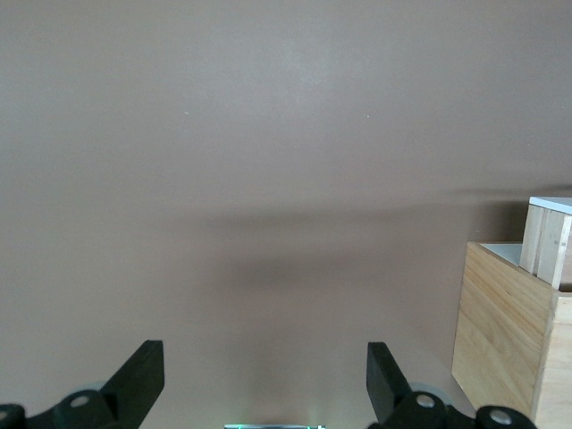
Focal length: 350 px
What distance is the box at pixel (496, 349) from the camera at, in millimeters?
Estimated at 497 millimeters.
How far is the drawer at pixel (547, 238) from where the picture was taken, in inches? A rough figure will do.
Depth: 17 inches.
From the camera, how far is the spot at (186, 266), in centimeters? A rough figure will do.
Close to 58 centimeters.
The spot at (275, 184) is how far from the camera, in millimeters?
Looks like 549 millimeters.
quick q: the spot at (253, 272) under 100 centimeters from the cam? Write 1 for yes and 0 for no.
1
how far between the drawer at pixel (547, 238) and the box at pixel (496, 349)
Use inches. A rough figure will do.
Around 7 inches, point to point.
